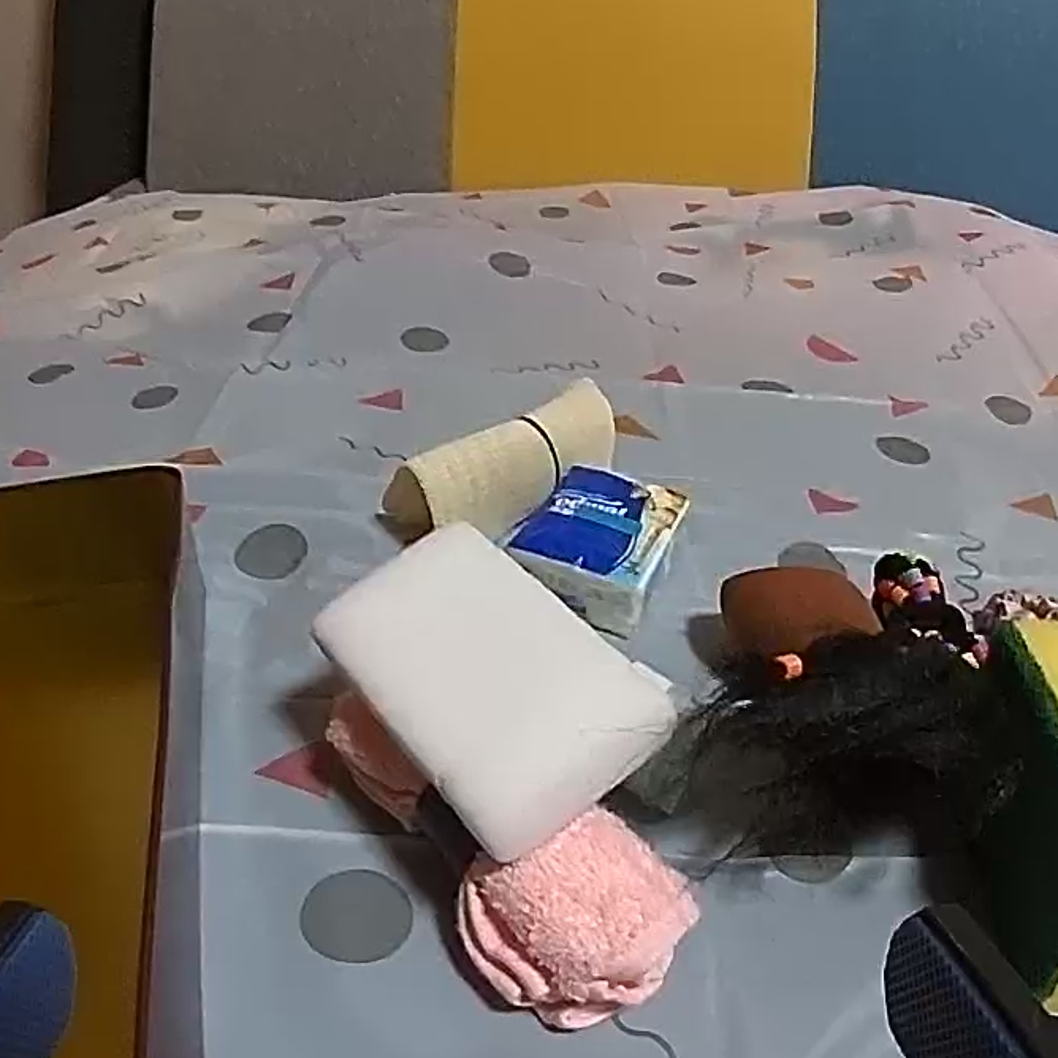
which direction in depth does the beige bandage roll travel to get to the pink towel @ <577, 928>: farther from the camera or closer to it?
closer

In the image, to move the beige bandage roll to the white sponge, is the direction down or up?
down

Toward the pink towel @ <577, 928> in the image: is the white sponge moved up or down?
down

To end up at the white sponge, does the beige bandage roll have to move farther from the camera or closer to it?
closer

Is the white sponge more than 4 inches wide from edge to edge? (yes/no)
no

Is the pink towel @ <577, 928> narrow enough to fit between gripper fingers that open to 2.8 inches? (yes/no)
yes

